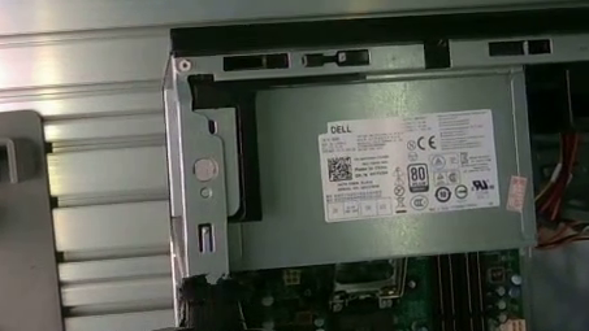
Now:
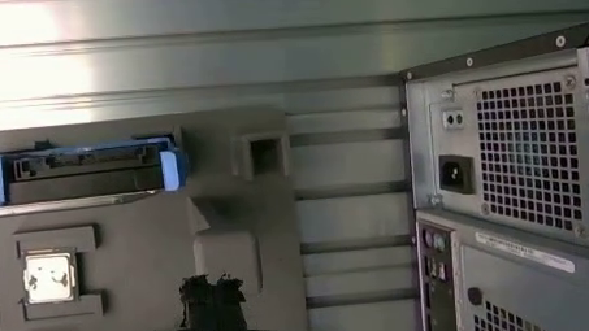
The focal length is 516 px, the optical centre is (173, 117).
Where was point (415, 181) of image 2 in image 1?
[172, 187]
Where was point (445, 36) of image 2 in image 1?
hidden
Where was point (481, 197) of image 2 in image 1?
hidden
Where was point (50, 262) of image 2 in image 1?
out of view
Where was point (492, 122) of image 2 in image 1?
hidden
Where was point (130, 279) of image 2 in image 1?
out of view
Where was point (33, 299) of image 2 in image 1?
out of view
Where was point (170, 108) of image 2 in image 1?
out of view
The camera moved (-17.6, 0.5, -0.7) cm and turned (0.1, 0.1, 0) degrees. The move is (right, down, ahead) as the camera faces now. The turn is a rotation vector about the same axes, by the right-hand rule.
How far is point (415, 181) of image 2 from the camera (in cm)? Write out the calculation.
Same point in image 1: (172, 187)
Lens distortion: small
Without the rotation = (172, 187) rotated by (-0.1, -0.1, 0) degrees = (171, 188)
Disparity in x = 171 - 415 = -244 px
Pixels from centre = 171 - 173 = -2 px
Depth = (focal length * move right - pixels from centre * move ahead) / disparity = (516 * (-17.6) - (-2) * (-0.7)) / (-244) = (-9081.6 - 1.4) / (-244) = -9083 / (-244) = 37.2 cm
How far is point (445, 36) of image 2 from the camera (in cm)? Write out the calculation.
Same point in image 1: hidden, so can't triangulate
Depth by eye: about 38.2 cm
